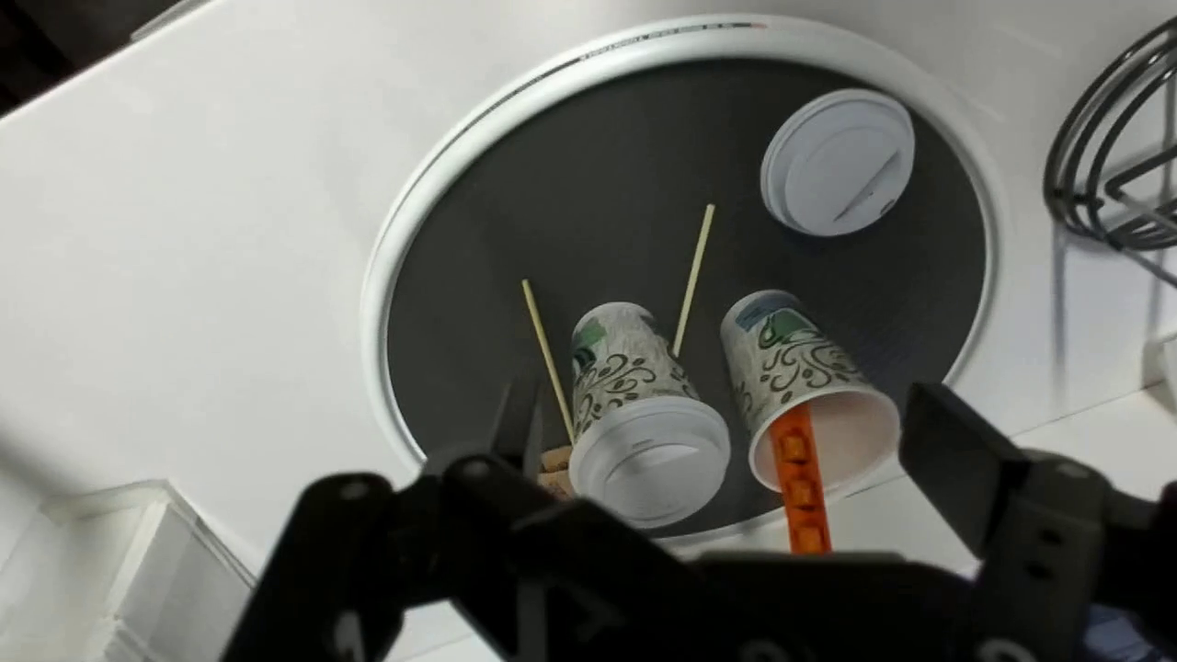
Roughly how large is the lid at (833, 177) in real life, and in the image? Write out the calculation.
Physical span ~ 8.6 cm
Edge pixels: (814, 234), (863, 89)
Apparent span = sqrt((863 - 814)**2 + (234 - 89)**2) = 153 px
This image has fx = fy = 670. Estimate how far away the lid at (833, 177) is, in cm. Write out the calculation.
Depth = focal length * physical span / apparent span = 670 * 8.6 / 153 = 37.7 cm
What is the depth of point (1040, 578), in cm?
8.4
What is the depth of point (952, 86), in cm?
40.2
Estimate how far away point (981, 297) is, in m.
0.481
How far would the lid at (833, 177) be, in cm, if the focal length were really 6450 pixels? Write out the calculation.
Depth = focal length * physical span / apparent span = 6450 * 8.6 / 153 = 362.5 cm
